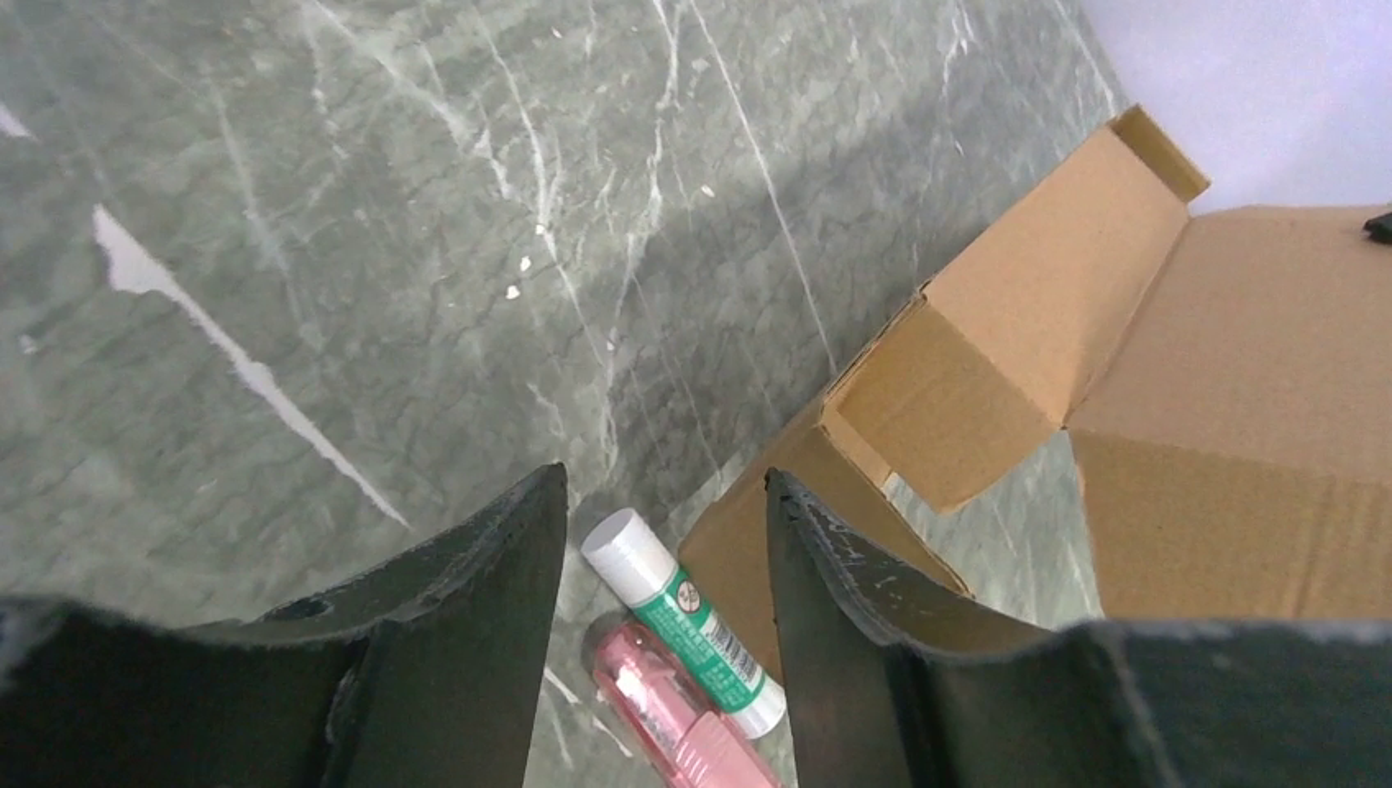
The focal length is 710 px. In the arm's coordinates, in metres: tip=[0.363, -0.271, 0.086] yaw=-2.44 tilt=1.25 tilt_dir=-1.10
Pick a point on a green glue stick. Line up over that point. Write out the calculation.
Green glue stick: at (626, 554)
Going straight down, the gripper lands at: (534, 517)
Offset right in the picture ≈ 0.021 m
Offset up in the picture ≈ -0.010 m
Picture right, in the arm's axes = (cos(yaw), sin(yaw)) = (cos(-2.44), sin(-2.44)) = (-0.764, -0.645)
Picture up, in the arm's axes = (-sin(yaw), cos(yaw)) = (0.645, -0.764)
Move = offset right × picture right + offset up × picture up = 0.021 × (-0.764, -0.645) + (-0.010) × (0.645, -0.764) = (-0.022, -0.006) m
Target = tip + move = (0.363, -0.271) + (-0.022, -0.006) = (0.341, -0.277) m
Length of the move = √((-0.022)² + (-0.006)²) = 0.023 m
Lined up before the move (within 0.02 m)? 0.023 ≥ 0.02, so no
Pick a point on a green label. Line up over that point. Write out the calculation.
Green label: at (678, 616)
Going straight down, the gripper lands at: (534, 517)
Offset right in the picture ≈ 0.038 m
Offset up in the picture ≈ -0.027 m
Picture right, in the arm's axes = (cos(yaw), sin(yaw)) = (cos(-2.44), sin(-2.44)) = (-0.764, -0.645)
Picture up, in the arm's axes = (-sin(yaw), cos(yaw)) = (0.645, -0.764)
Move = offset right × picture right + offset up × picture up = 0.038 × (-0.764, -0.645) + (-0.027) × (0.645, -0.764) = (-0.046, -0.004) m
Target = tip + move = (0.363, -0.271) + (-0.046, -0.004) = (0.317, -0.275) m
Length of the move = √((-0.046)² + (-0.004)²) = 0.046 m
Lined up before the move (within 0.02 m)? 0.046 ≥ 0.02, so no
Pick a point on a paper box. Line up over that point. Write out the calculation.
Paper box: at (1128, 324)
Going straight down, the gripper lands at: (534, 517)
Offset right in the picture ≈ 0.141 m
Offset up in the picture ≈ 0.058 m
Picture right, in the arm's axes = (cos(yaw), sin(yaw)) = (cos(-2.44), sin(-2.44)) = (-0.764, -0.645)
Picture up, in the arm's axes = (-sin(yaw), cos(yaw)) = (0.645, -0.764)
Move = offset right × picture right + offset up × picture up = 0.141 × (-0.764, -0.645) + 0.058 × (0.645, -0.764) = (-0.070, -0.135) m
Target = tip + move = (0.363, -0.271) + (-0.070, -0.135) = (0.293, -0.406) m
Length of the move = √((-0.070)² + (-0.135)²) = 0.152 m
Lined up before the move (within 0.02 m)? 0.152 ≥ 0.02, so no
